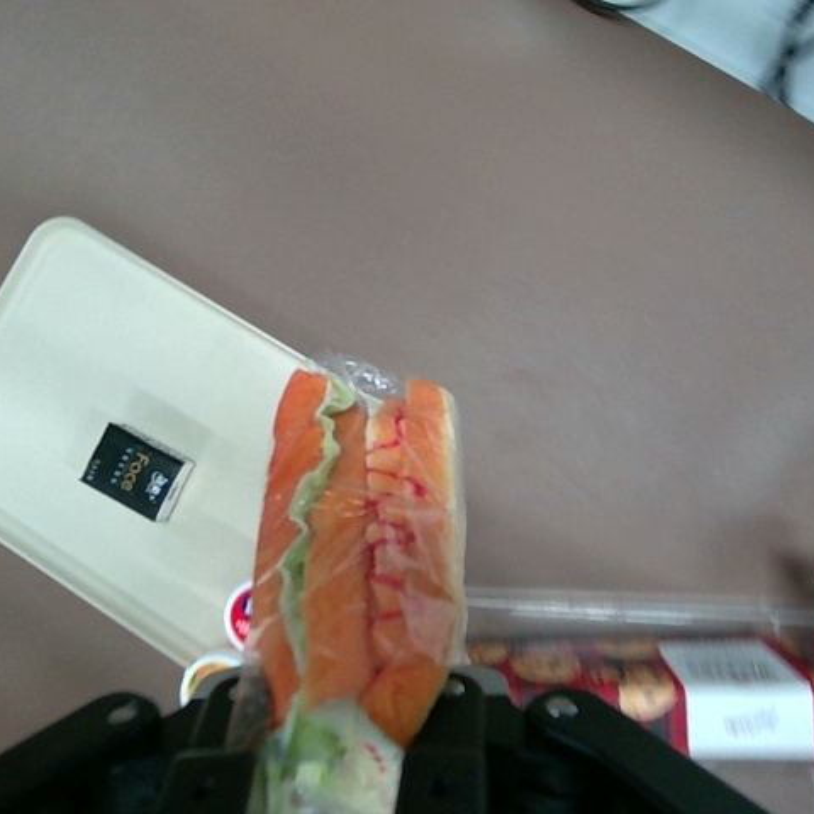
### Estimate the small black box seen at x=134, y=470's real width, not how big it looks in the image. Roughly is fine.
Approximately 3 in.

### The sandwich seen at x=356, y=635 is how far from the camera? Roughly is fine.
Approximately 4 in.

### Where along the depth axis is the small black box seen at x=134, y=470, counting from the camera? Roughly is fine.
Approximately 20 in.

